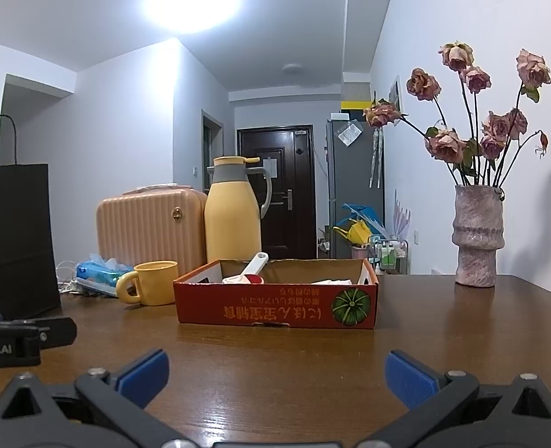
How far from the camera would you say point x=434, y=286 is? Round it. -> 0.70 metres
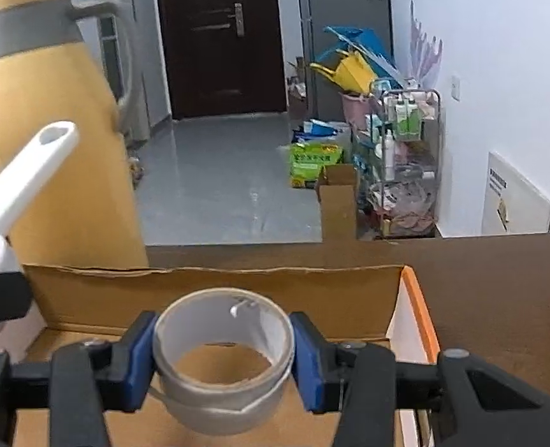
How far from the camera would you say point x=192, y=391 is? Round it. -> 0.12 metres
